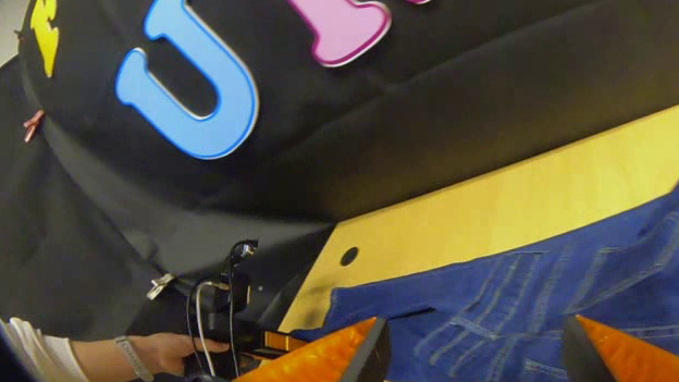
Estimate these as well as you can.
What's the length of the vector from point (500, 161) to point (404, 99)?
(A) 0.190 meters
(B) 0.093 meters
(A)
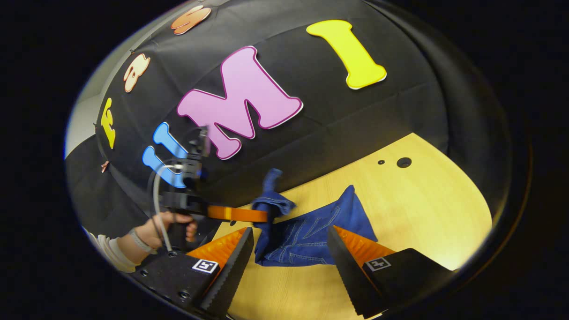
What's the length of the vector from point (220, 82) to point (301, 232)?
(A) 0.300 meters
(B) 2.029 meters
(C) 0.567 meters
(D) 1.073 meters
(C)
